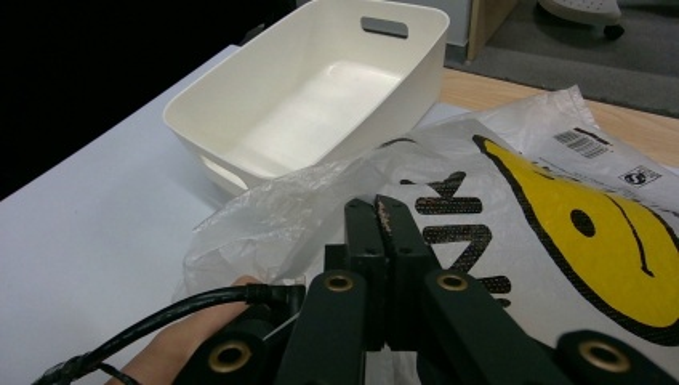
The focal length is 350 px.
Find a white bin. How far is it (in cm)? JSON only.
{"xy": [325, 87], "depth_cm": 47.7}
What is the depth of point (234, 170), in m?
0.284
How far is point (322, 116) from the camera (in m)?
0.441
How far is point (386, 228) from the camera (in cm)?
8.8
